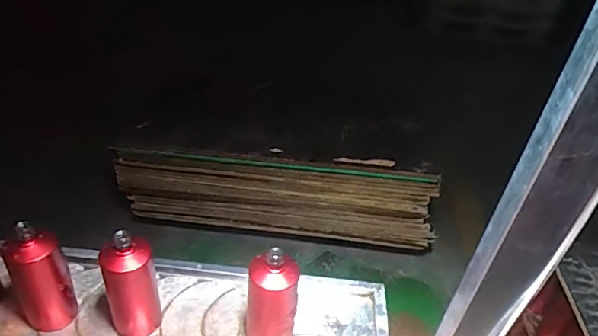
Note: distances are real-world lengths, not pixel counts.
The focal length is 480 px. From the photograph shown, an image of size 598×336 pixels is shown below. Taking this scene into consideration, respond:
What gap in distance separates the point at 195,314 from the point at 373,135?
1233mm

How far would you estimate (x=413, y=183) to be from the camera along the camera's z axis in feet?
5.677

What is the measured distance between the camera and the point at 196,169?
1.744 m

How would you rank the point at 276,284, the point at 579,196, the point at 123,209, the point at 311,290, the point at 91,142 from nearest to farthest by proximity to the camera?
the point at 579,196 < the point at 276,284 < the point at 311,290 < the point at 91,142 < the point at 123,209

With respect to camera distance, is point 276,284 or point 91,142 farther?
point 91,142

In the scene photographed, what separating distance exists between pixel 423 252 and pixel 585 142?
1.694 meters

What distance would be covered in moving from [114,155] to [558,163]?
5.114 ft

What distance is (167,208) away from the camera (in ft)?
6.084

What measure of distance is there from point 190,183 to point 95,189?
1.141 ft

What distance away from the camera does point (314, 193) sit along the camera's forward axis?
5.815 ft

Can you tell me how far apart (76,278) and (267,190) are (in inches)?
36.14

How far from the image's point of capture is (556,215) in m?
0.443

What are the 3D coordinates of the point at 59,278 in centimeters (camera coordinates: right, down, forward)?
(-39.8, 18.3, 78.9)

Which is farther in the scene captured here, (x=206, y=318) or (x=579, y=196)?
(x=206, y=318)

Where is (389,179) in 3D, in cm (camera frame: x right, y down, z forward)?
(32.9, 4.2, 173.4)

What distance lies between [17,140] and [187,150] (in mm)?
552

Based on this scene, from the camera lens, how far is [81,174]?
1719 millimetres

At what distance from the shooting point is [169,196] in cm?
181.7

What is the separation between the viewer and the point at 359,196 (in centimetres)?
176.7

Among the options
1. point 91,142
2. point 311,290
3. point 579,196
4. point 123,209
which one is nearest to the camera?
point 579,196

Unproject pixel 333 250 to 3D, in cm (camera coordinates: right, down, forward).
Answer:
(14.3, 34.3, 198.6)

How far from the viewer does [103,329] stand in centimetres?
84.6

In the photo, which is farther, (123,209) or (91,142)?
(123,209)
